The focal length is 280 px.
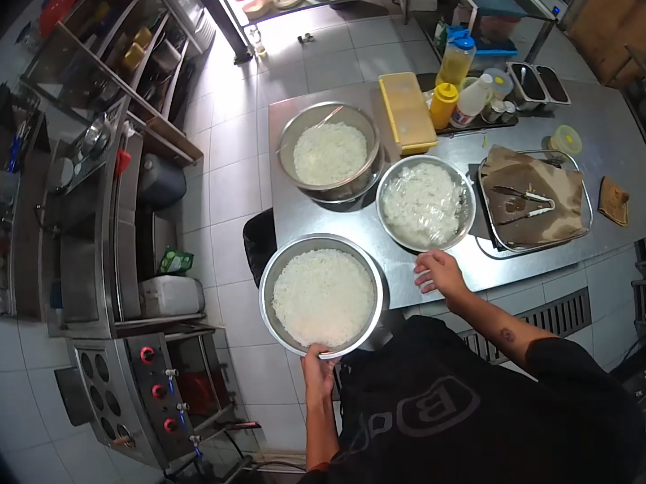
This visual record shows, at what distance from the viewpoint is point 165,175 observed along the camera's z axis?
1.65 m

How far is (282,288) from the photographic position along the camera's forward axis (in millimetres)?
662

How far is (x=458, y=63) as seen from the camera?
1.884 feet

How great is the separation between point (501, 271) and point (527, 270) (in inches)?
3.33

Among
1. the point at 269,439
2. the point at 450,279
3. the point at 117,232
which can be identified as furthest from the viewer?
the point at 269,439

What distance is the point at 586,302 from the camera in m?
1.14

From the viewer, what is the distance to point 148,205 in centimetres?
154.4

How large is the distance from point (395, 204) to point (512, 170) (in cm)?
37.7

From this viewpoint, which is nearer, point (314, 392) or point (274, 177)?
point (314, 392)

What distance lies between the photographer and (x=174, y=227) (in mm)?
1776

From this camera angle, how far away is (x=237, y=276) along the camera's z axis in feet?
5.44

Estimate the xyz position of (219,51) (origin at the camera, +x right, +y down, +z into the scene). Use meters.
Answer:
(-1.110, -1.868, 2.111)

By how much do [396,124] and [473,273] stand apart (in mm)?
475

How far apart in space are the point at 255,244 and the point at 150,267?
854 millimetres

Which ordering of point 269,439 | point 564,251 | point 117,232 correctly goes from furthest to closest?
point 269,439 > point 117,232 > point 564,251

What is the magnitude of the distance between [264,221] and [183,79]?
185.6cm

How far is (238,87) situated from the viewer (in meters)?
1.88

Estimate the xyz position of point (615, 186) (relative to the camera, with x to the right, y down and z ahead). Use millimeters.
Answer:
(1005, -201, 524)

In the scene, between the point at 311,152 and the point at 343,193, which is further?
the point at 343,193

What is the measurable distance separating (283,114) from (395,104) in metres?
0.35

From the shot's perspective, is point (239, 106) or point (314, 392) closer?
point (314, 392)

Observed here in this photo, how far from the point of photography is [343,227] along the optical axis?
0.72m

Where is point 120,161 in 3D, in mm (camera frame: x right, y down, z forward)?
(-1037, -388, 1057)
